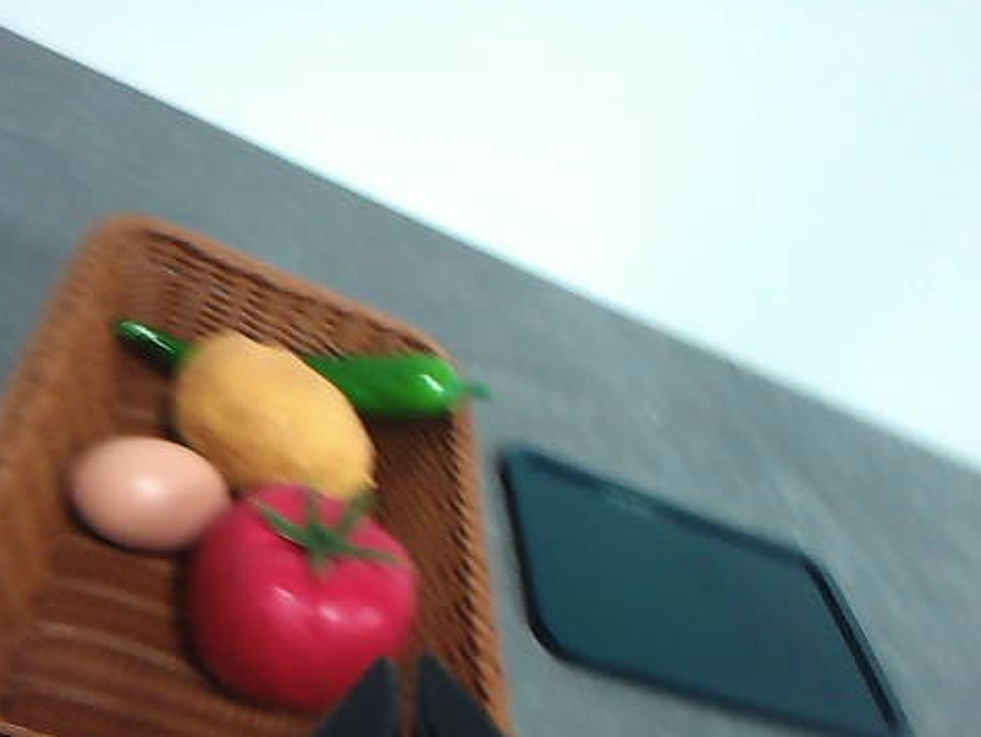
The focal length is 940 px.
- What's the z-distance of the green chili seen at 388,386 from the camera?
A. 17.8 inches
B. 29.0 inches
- A.
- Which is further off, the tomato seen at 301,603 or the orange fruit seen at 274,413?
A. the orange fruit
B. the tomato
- A.
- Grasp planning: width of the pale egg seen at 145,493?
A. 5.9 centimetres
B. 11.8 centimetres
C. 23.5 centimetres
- A.
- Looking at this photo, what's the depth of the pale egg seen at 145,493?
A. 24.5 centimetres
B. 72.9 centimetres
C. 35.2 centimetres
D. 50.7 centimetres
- C.
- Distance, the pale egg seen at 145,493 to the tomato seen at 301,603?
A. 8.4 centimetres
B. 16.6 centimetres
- A.
